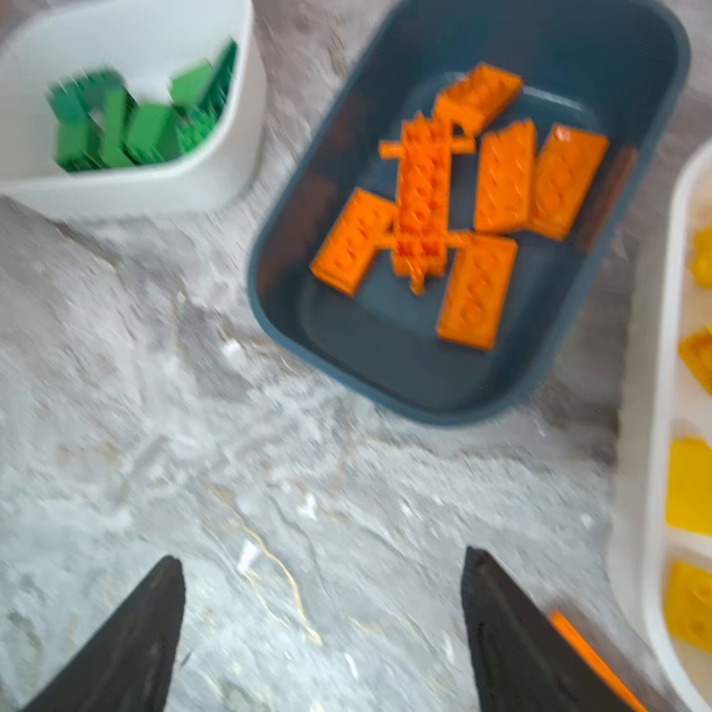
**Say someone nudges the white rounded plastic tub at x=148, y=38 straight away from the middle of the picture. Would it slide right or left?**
left

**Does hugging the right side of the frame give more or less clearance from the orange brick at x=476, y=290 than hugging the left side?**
less

